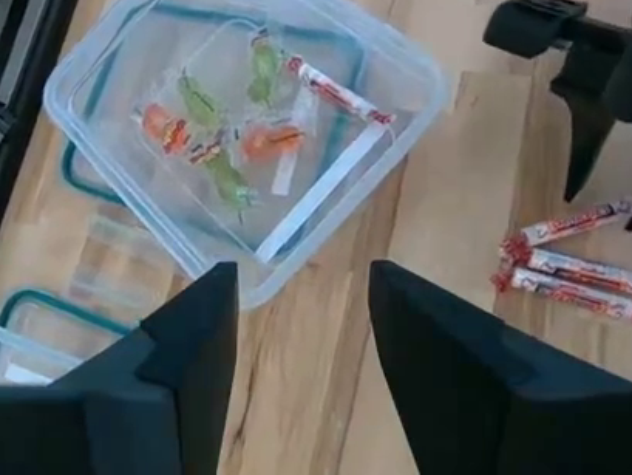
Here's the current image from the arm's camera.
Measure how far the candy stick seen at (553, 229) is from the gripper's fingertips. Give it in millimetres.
252 mm
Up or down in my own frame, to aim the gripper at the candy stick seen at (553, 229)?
down
